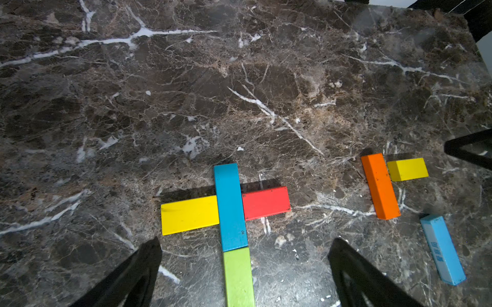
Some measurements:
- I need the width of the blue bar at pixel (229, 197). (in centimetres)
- about 2.8 cm
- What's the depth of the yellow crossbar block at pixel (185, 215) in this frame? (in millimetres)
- about 187 mm
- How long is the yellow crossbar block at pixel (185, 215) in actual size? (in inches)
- about 2.3 in
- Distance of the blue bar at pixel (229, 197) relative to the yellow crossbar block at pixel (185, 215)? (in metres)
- about 0.051 m
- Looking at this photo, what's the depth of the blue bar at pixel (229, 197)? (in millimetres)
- about 201 mm
